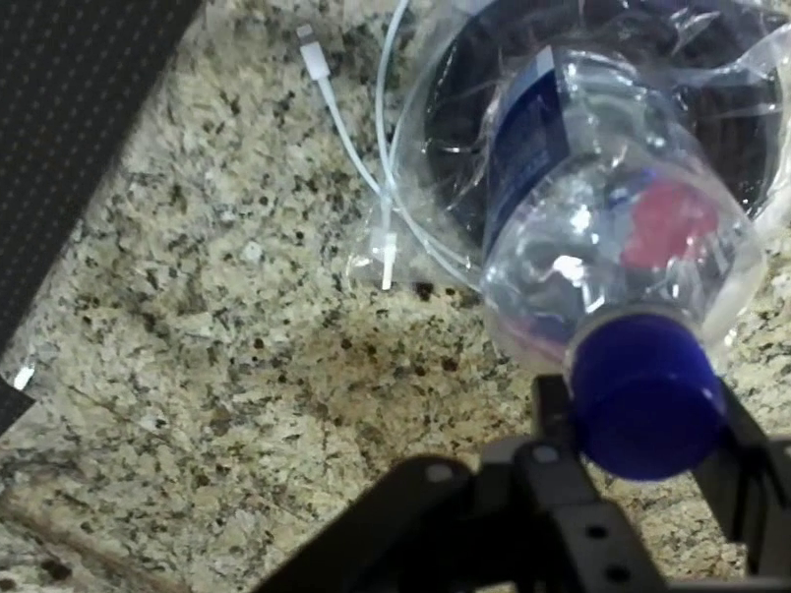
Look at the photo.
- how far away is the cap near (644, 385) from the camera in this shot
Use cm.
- about 14 centimeters
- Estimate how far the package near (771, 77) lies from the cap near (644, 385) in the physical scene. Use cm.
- about 18 centimeters
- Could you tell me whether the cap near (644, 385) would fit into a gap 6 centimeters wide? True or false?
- true
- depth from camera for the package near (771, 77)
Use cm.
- about 26 centimeters
